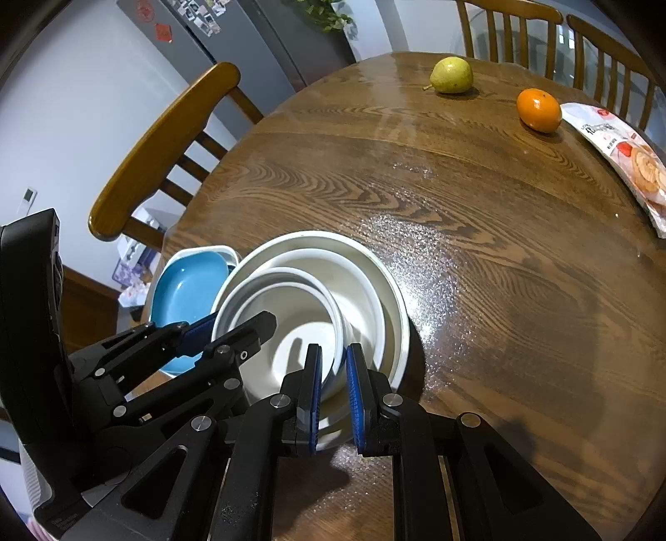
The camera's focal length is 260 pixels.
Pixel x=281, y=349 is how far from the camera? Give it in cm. 17.7 centimetres
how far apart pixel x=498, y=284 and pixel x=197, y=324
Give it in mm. 215 millimetres
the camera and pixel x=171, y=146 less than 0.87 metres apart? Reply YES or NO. YES
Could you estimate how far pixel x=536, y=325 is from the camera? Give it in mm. 147 millimetres
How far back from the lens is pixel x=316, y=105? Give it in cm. 35.1 centimetres
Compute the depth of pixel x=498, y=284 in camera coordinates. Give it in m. 0.169 metres
